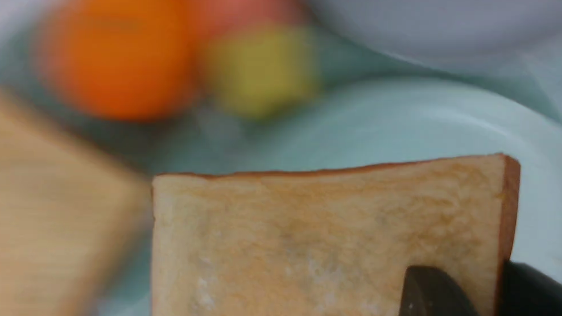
Query: Identify the one closer to the camera: the point at (x=528, y=23) or the point at (x=238, y=210).
Result: The point at (x=238, y=210).
Query: Identify the one closer to the camera: the point at (x=352, y=245) or the point at (x=251, y=71).
Result: The point at (x=352, y=245).
Query: So how far away from us is the point at (x=250, y=131) in this picture?
Result: About 262mm.
Query: what depth is the point at (x=470, y=61) at
Result: About 257mm.
